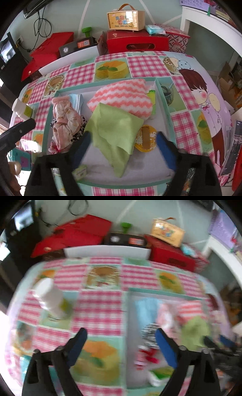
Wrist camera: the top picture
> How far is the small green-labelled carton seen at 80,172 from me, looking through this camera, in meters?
Close to 0.123m.
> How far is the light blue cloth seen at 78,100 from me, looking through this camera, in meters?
Close to 0.207m.
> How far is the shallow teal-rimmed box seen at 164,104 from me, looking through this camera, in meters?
Close to 0.181m.
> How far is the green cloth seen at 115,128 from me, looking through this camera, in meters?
Close to 0.142m.
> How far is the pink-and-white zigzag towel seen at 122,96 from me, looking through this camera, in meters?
Close to 0.157m.
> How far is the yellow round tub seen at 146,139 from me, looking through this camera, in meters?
Close to 0.153m.
